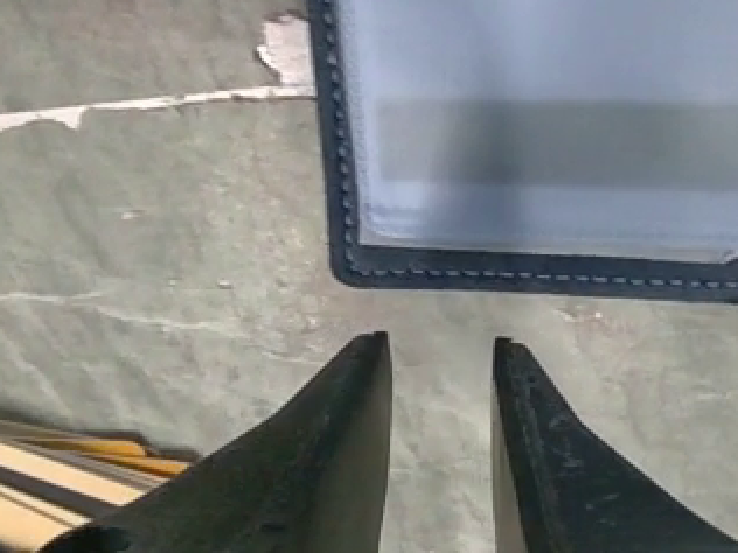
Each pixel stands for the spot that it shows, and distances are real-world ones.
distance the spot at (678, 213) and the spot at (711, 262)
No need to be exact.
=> 1 cm
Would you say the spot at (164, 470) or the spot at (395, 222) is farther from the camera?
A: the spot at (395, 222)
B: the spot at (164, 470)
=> B: the spot at (164, 470)
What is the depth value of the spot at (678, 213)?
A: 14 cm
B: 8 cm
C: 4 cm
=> A: 14 cm
